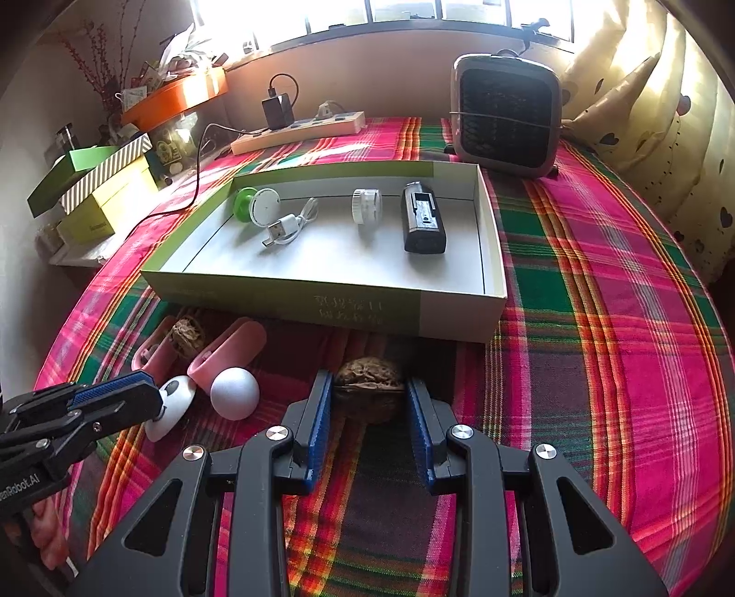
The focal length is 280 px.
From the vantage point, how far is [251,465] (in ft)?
0.208

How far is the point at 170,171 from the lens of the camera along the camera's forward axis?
0.491 meters

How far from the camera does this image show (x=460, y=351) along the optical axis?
136 millimetres

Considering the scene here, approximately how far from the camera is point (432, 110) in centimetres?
46.1

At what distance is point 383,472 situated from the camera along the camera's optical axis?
0.343 feet

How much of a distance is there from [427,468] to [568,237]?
21.2 cm

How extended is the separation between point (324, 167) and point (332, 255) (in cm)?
9.6

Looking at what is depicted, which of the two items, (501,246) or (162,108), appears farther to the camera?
(162,108)

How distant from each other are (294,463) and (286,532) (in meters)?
0.055

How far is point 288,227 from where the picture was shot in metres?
0.205

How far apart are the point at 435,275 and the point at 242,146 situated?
18.87 inches

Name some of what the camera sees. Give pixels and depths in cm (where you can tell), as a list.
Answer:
- small grey fan heater (506, 115): 20.2 cm
- curtain (643, 115)
- shallow green-and-white box (349, 308): 13.4 cm
- power strip (299, 131): 40.6 cm
- walnut (370, 386): 10.7 cm

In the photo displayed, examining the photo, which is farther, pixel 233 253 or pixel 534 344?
pixel 233 253

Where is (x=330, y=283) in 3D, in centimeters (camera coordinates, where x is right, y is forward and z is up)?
(-1.6, 12.3, 1.1)

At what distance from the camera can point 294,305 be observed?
144 mm

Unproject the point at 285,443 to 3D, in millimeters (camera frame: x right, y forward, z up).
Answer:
(-24, 75, -40)

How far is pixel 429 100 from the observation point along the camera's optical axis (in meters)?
0.446

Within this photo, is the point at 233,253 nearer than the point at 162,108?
Yes
